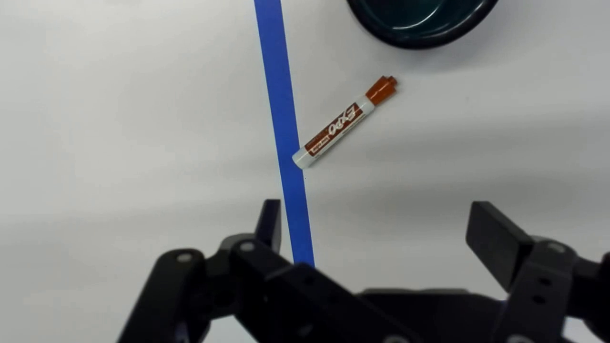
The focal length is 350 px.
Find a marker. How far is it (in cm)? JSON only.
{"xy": [382, 89], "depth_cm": 32.0}
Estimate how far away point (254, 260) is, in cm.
10.8
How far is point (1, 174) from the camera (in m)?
0.397
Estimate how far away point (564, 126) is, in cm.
32.8
